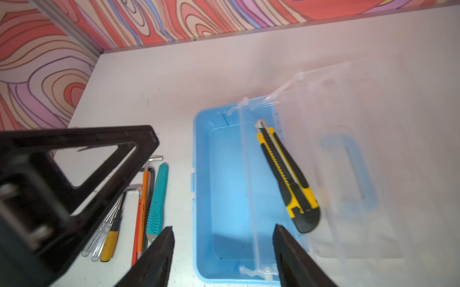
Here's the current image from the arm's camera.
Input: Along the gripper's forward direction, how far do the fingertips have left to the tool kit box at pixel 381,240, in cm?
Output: 9.2 centimeters
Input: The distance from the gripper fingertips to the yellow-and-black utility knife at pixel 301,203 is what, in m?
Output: 0.156 meters
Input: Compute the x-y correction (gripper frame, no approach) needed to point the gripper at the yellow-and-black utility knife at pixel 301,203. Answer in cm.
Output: right by 10.6 centimeters, down by 7.2 centimeters
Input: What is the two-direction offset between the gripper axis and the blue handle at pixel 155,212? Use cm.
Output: left by 13.6 centimeters, down by 19.2 centimeters
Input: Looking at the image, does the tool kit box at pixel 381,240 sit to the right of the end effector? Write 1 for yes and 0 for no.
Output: 1
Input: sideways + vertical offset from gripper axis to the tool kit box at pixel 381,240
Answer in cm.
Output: right by 24.6 centimeters, down by 14.7 centimeters
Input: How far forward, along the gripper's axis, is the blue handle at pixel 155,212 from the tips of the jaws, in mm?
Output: 185 millimeters
